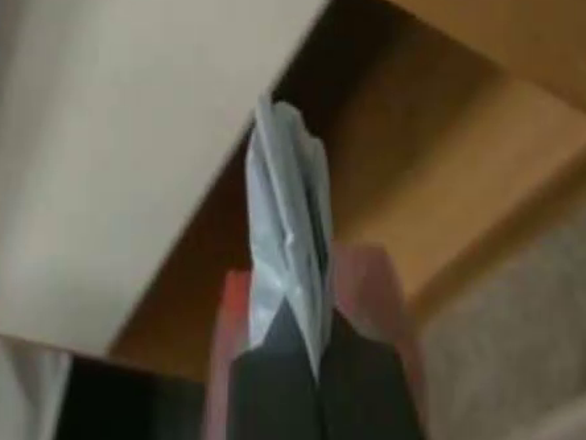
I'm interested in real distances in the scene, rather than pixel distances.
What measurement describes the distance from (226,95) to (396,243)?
25.9 centimetres

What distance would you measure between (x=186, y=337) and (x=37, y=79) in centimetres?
32.7

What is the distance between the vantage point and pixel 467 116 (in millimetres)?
529

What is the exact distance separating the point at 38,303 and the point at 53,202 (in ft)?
0.365

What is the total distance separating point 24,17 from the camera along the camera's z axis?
0.309 meters

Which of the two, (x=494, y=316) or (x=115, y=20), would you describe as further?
(x=494, y=316)

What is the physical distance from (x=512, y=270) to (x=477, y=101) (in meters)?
0.112

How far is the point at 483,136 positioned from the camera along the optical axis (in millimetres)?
511

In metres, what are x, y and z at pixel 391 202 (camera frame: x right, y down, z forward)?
(0.088, -0.011, 0.590)

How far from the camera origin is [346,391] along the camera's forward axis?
0.376ft

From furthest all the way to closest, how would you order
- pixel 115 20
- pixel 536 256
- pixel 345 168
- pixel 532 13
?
pixel 345 168 > pixel 536 256 > pixel 532 13 > pixel 115 20

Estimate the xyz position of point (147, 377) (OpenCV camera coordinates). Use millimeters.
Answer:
(-156, 125, 672)

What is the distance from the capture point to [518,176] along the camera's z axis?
0.478 metres

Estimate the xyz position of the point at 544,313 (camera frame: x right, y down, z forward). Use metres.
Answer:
(0.199, 0.056, 0.520)

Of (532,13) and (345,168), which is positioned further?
(345,168)

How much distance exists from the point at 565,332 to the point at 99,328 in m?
0.373

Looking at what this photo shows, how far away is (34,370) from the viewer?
23.35 inches

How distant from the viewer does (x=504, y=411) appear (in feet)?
1.764

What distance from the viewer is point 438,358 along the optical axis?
606mm

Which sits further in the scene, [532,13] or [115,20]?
[532,13]

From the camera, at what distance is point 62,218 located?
42.1 centimetres

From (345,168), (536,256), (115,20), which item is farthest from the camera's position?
(345,168)

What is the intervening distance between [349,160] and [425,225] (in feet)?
0.430
